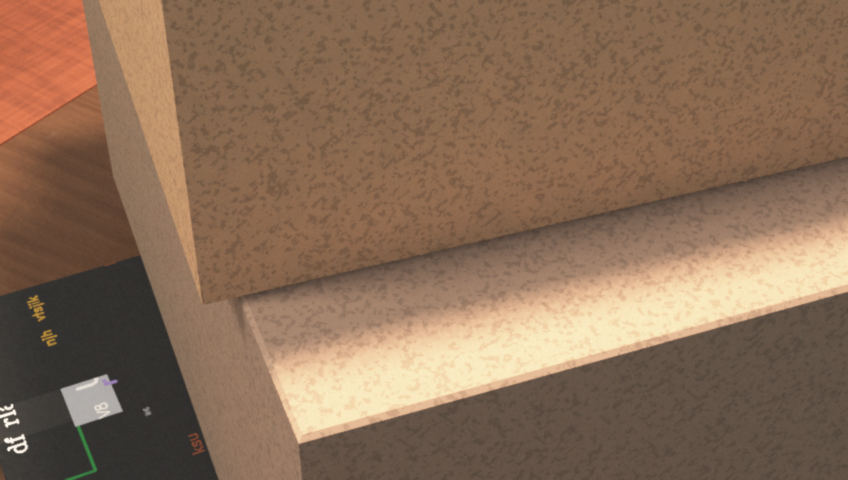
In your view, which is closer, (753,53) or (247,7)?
(247,7)

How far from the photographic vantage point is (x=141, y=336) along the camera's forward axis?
1.181 ft

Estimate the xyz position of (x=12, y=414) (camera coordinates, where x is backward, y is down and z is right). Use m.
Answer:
(-0.340, 0.040, -0.095)

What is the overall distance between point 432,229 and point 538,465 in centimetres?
4.0

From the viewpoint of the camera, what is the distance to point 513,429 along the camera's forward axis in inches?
8.70

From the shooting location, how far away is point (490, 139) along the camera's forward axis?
0.733 feet

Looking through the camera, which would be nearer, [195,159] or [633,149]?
[195,159]

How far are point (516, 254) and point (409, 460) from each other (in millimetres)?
39

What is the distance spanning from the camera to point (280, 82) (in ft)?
0.67

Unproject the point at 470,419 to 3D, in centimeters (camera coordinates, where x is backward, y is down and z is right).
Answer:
(-21.6, 2.6, 0.7)

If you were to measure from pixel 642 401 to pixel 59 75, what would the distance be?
11.41 inches

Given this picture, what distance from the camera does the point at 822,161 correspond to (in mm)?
252

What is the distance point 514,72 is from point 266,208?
4.2 cm

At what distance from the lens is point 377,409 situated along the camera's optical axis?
0.21m

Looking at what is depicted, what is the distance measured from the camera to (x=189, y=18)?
0.19 metres

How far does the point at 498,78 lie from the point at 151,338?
0.17 meters

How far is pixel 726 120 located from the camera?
238 millimetres

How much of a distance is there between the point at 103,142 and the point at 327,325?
9.24 inches

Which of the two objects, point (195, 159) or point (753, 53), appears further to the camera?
point (753, 53)

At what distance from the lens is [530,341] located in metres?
0.22

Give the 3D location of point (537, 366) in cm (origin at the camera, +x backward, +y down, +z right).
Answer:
(-21.6, 1.9, 1.7)
